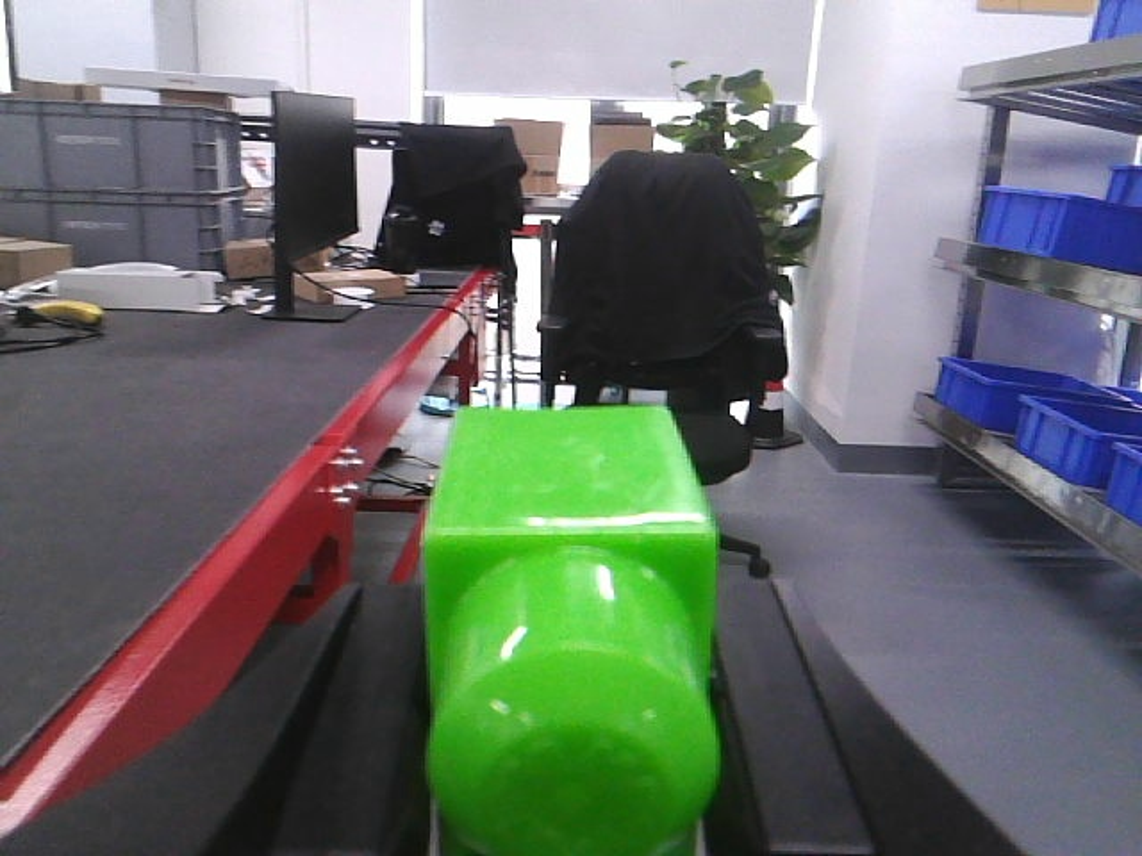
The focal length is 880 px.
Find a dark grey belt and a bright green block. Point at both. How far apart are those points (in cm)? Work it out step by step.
Dark grey belt: at (143, 430), depth ≈ 113.2 cm
Bright green block: at (566, 518), depth ≈ 8.8 cm
Offset across the image ≈ 52.0 cm
Depth offset = 113.2 - 8.8 = 104.4 cm
Straight-line distance = sqrt(offset across the image^2 + depth offset^2) = sqrt(52.0^2 + 104.4^2) = 116.6 cm
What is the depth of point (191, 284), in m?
1.847
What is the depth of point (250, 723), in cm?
8.2
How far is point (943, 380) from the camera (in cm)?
271.5
